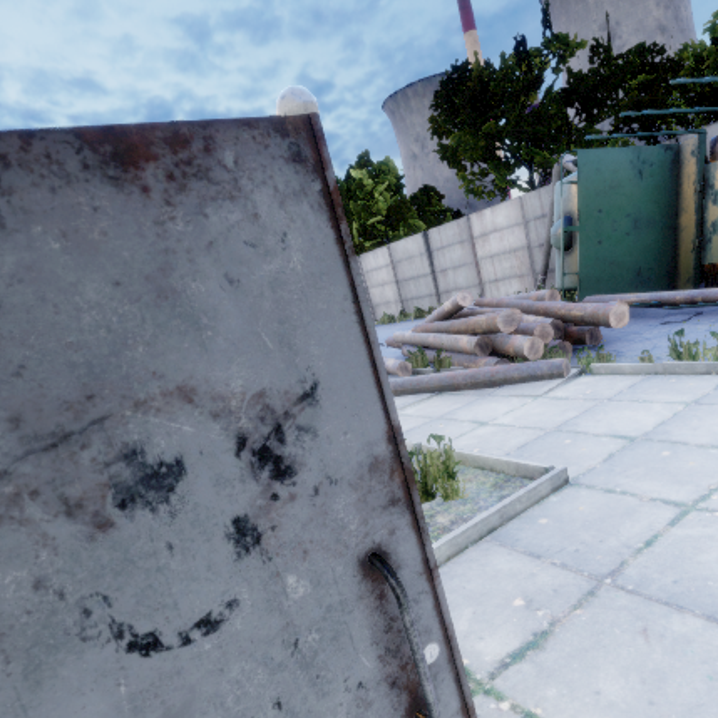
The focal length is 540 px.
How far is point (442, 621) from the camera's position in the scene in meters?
1.21

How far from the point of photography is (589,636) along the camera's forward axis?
250 cm

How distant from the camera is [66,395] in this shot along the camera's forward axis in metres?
0.85

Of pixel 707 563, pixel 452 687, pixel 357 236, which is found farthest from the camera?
pixel 357 236

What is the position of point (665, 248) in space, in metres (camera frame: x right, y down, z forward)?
(7.06, -2.52, 12.08)

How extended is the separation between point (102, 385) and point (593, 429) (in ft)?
17.2

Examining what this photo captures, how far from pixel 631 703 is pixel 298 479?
203cm

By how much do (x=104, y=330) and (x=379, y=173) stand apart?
31187 millimetres

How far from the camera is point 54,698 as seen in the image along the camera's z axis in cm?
82

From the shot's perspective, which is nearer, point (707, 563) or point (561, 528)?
point (707, 563)

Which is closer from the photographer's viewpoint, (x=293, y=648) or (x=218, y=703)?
(x=218, y=703)

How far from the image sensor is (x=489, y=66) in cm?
2484

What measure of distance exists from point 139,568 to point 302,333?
497 mm

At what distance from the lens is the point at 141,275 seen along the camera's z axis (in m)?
0.92

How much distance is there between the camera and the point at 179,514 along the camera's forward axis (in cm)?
93

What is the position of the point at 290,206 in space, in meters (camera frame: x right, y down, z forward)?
(-0.13, -0.28, 1.05)

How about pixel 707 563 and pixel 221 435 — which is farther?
pixel 707 563

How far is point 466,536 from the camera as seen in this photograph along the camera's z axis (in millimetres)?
3671

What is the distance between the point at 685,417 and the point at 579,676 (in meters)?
3.50

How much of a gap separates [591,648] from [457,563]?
1188 millimetres

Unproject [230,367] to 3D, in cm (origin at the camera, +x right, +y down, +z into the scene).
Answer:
(-23, 2, 98)

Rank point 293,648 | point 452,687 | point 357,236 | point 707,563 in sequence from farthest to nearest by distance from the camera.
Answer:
point 357,236 > point 707,563 > point 452,687 > point 293,648

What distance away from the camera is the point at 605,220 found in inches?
472
